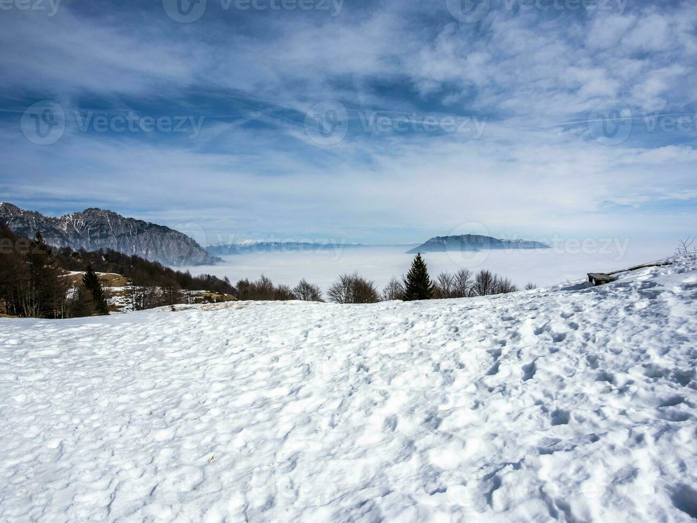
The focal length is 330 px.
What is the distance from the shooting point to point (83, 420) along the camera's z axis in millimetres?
7095

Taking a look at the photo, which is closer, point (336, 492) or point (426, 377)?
point (336, 492)

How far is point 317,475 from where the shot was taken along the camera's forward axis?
4854 millimetres

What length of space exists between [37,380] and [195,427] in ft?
19.0

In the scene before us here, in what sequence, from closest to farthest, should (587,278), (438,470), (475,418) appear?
(438,470)
(475,418)
(587,278)

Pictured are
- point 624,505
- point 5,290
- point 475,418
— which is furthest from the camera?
point 5,290

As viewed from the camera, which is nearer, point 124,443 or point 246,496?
point 246,496

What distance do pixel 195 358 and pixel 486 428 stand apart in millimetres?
8892

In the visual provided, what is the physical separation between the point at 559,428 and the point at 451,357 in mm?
3281

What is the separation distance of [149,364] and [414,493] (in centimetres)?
919

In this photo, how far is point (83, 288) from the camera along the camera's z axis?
201 feet

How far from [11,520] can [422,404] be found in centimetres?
625

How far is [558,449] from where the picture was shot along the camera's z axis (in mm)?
4043

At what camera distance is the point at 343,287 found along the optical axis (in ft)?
217

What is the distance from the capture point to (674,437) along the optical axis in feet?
11.9

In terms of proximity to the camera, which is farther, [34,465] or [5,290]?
[5,290]

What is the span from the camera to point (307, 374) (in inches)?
335

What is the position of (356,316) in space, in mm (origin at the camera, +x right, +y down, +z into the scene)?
(388, 2356, 13702)

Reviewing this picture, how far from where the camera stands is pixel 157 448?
605 centimetres

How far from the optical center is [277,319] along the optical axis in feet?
47.3

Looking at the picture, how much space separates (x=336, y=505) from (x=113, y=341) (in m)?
11.8

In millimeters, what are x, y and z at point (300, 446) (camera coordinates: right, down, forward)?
(-802, 3196, 5634)

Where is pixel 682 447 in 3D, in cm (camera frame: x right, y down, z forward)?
(376, 210, 348)
